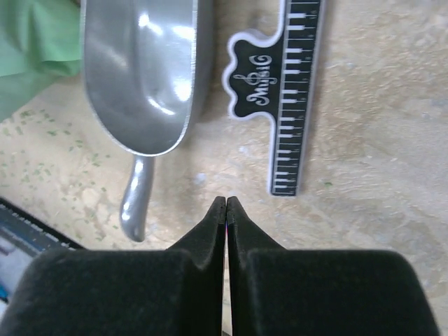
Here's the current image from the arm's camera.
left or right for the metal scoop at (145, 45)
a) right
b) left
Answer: b) left
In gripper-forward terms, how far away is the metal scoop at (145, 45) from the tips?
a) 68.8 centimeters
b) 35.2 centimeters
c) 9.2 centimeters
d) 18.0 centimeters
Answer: c) 9.2 centimeters
